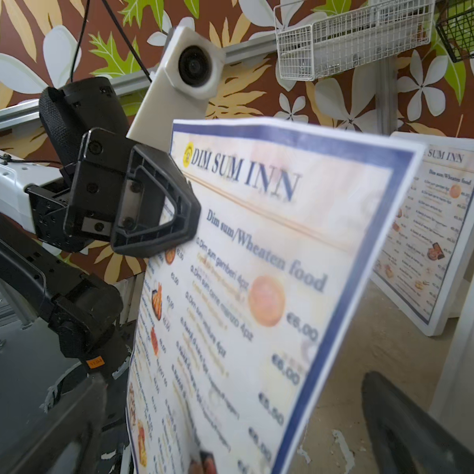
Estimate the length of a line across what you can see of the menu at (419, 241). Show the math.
Actual size: about 19.1 cm
Opposite edges: (401, 297), (452, 147)
Apparent size = sqrt((452 - 401)^2 + (297 - 147)^2) = 158 px
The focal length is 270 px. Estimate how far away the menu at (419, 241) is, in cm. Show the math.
Distance = focal length * actual size / apparent size = 270 * 19.1 / 158 = 32.6 cm
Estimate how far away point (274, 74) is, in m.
0.634
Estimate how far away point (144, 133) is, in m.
0.184
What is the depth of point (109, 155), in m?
0.164
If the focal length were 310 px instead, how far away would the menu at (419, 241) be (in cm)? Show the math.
Distance = focal length * actual size / apparent size = 310 * 19.1 / 158 = 37.5 cm
